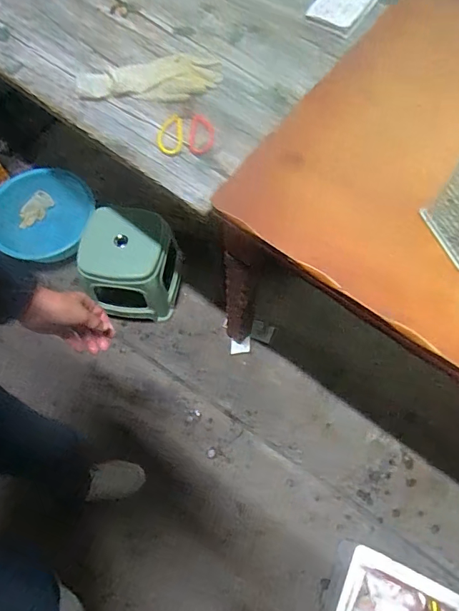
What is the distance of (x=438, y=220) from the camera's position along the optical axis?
695mm

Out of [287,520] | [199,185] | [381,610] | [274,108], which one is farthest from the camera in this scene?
[287,520]

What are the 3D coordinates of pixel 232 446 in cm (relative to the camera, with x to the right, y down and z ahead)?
(0.8, 47.0, 141.9)

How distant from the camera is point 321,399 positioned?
1.413 meters

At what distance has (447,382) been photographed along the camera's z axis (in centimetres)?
127.2

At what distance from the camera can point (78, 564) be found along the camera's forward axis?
1.260 meters

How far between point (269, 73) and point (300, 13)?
182 mm

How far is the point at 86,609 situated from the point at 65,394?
63.9 cm

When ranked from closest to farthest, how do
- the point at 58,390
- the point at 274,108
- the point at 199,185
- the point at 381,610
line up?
the point at 199,185 < the point at 274,108 < the point at 381,610 < the point at 58,390

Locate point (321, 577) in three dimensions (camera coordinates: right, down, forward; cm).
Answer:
(27.0, 79.9, 125.3)

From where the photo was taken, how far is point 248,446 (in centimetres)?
141.2

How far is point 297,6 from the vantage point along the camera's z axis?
3.330 ft

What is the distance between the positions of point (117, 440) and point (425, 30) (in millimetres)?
1418

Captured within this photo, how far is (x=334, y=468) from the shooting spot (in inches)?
52.82

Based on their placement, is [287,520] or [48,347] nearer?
[287,520]

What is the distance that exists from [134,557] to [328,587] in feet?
1.895

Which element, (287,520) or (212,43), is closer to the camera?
(212,43)

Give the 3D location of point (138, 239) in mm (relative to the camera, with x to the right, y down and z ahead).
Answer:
(-289, -210, 1352)

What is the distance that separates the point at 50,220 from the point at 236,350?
953 millimetres

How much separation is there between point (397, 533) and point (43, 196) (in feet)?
5.782

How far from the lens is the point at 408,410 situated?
1.395m

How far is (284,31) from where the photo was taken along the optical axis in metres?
1.041
